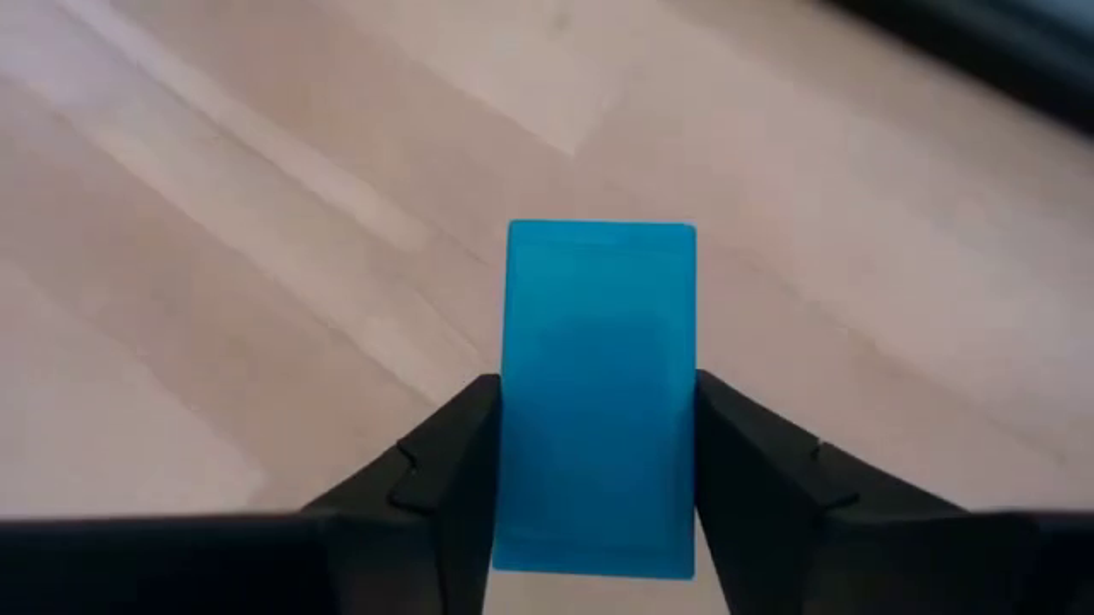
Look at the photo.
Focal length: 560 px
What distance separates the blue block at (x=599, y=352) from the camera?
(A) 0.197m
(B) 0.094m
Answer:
(B)
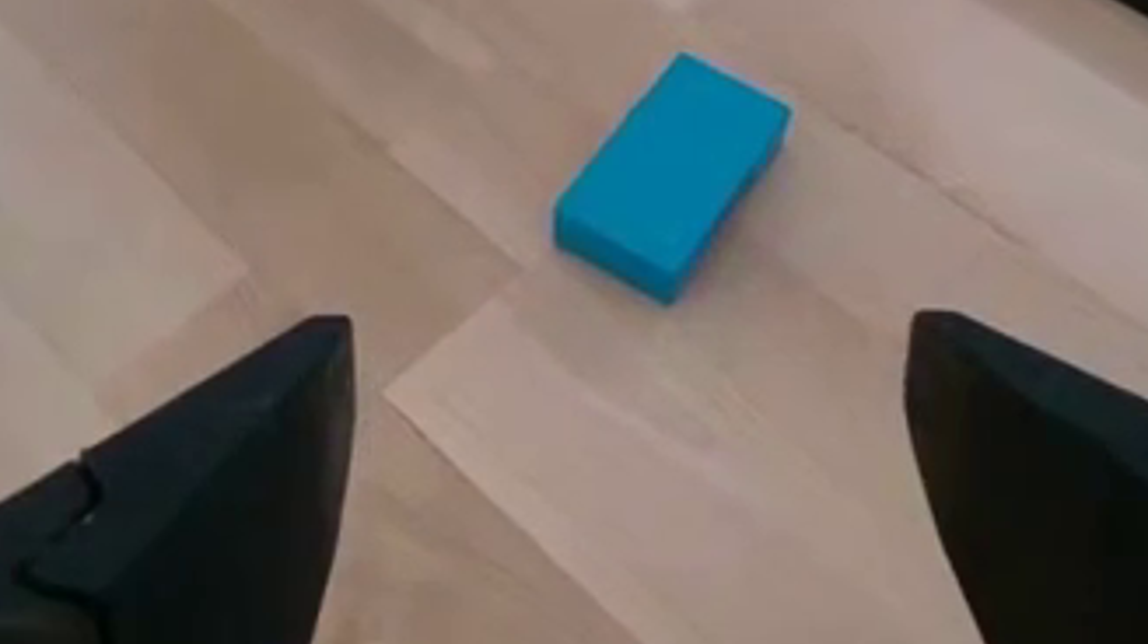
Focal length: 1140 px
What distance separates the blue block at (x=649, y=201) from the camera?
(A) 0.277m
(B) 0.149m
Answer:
(A)
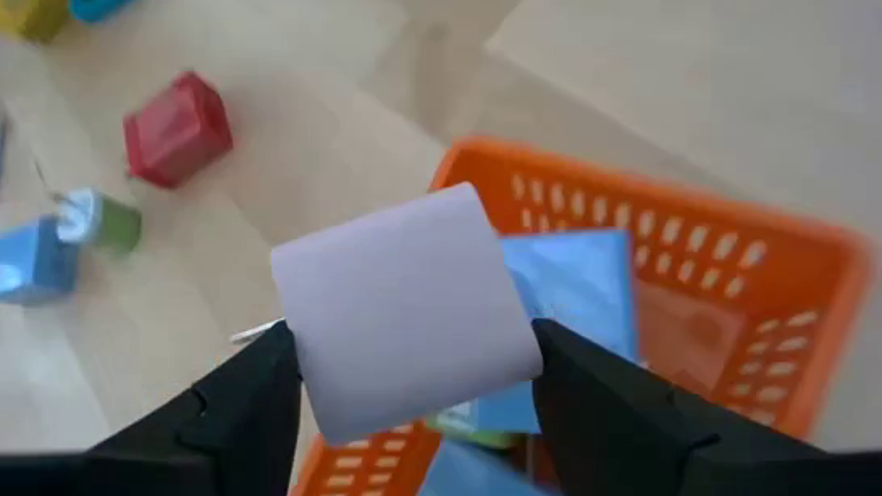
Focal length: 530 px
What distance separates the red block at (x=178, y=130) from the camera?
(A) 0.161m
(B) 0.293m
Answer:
(B)
